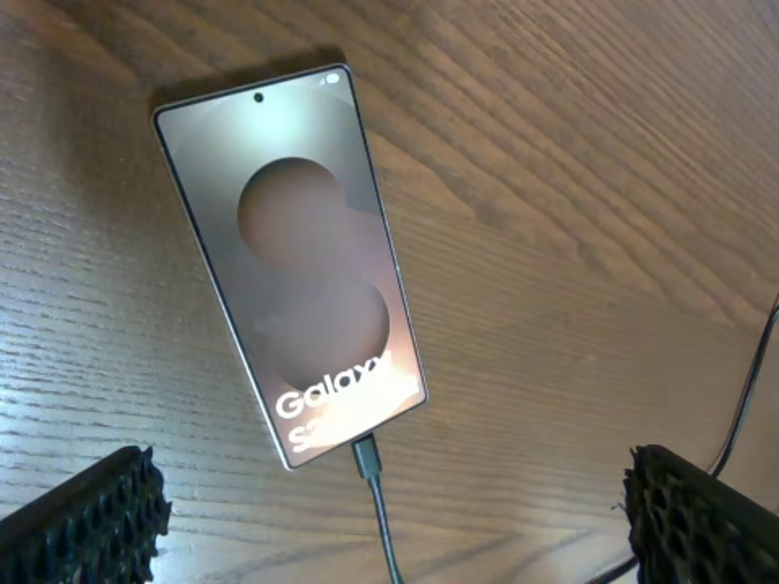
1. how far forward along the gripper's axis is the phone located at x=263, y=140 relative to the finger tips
13.1 cm
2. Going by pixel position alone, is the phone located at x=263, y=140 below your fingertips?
no
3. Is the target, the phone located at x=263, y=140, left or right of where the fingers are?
left
